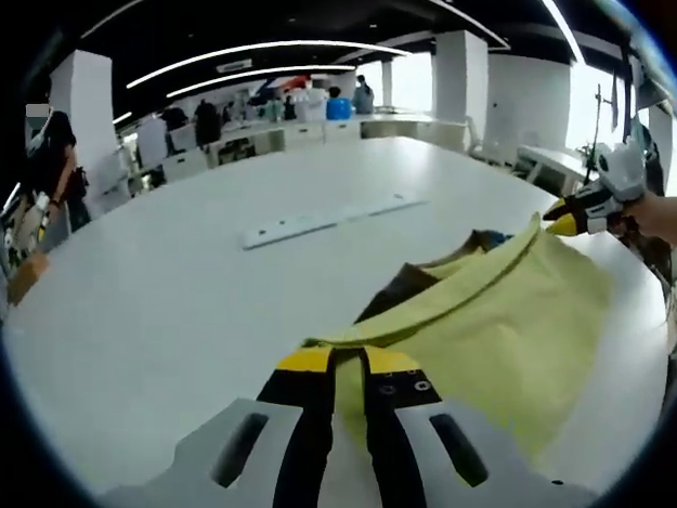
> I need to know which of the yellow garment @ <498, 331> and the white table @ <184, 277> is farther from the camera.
white table
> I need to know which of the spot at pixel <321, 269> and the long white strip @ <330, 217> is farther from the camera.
long white strip @ <330, 217>
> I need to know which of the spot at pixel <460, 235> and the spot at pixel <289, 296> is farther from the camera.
spot at pixel <460, 235>
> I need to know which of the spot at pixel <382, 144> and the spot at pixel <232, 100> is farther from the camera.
spot at pixel <232, 100>
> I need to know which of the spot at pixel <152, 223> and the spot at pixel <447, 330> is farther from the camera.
spot at pixel <152, 223>
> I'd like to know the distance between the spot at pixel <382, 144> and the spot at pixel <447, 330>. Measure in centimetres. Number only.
76.0
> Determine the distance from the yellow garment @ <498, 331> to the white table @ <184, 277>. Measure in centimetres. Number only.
32.8
